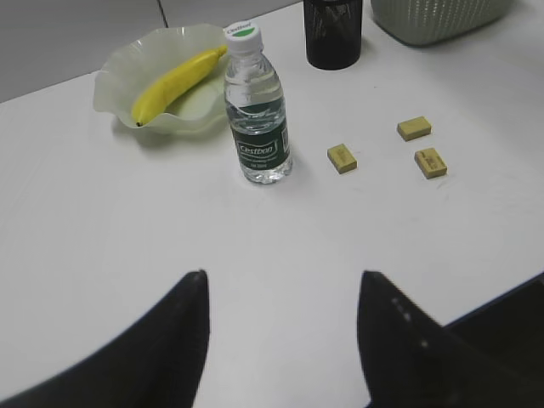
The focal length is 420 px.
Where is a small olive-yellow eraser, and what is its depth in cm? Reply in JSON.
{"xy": [416, 127], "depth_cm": 47.9}
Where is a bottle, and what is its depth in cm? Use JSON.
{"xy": [253, 93], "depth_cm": 38.0}
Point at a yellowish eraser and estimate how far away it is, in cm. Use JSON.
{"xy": [342, 159], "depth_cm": 46.1}
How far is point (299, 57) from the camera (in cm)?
61.7
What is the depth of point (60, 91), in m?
0.63
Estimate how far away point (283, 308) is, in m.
0.37
